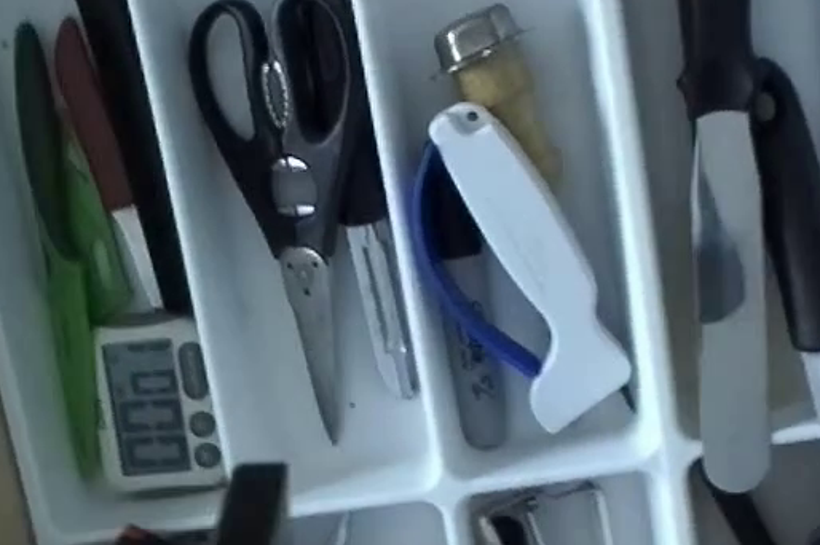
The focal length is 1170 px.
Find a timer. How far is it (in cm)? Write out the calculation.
Location: (157, 407)
Endpoints: (146, 312), (165, 490)
Size in pixels = sqrt((165 - 146)^2 + (490 - 312)^2) = 179 px
Real size: about 8.4 cm
Distance = focal length * real size / size in pixels = 1170 * 8.4 / 179 = 54.9 cm
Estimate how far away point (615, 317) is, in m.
0.496
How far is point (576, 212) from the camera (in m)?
0.493
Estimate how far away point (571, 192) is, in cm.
49.4
